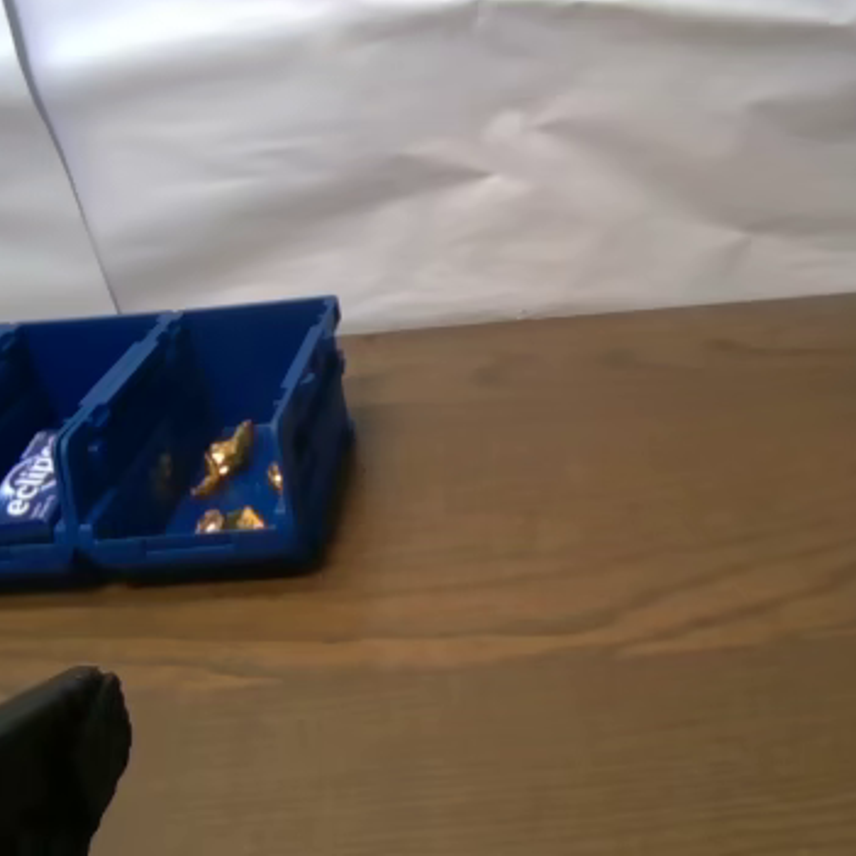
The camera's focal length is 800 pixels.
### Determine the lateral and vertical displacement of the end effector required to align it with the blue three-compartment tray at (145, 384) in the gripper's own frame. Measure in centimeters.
left 19.7 cm, down 10.5 cm

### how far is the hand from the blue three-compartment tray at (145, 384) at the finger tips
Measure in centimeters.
approx 37.3 cm

